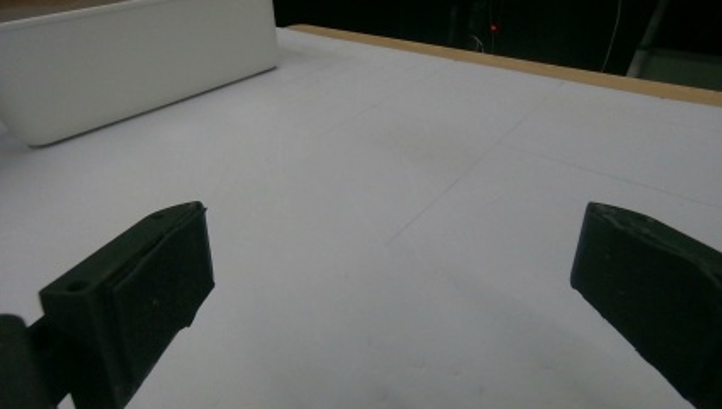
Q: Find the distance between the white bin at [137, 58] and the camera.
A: 32.7 centimeters
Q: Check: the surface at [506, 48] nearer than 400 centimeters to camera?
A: yes
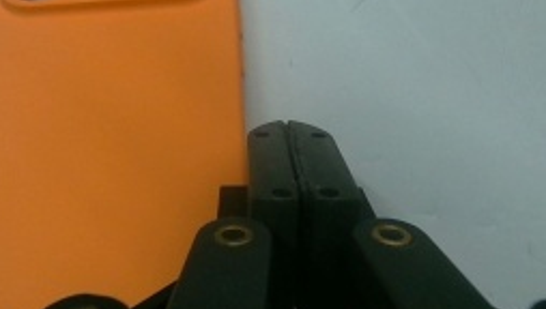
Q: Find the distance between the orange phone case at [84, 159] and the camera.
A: 9.9 centimeters
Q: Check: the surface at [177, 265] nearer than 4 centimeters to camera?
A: no
